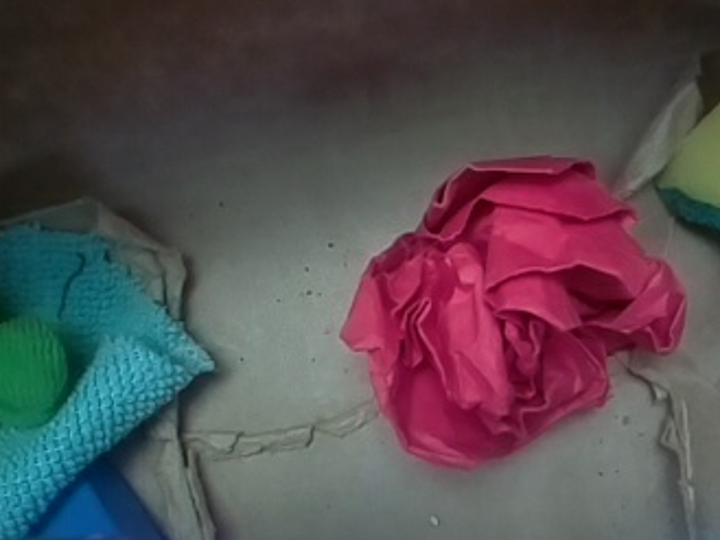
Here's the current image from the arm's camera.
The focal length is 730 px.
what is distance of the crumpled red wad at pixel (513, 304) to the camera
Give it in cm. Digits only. 11.0
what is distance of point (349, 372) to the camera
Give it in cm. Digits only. 15.9
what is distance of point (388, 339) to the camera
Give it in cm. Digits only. 12.8
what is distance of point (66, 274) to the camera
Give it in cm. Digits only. 15.4
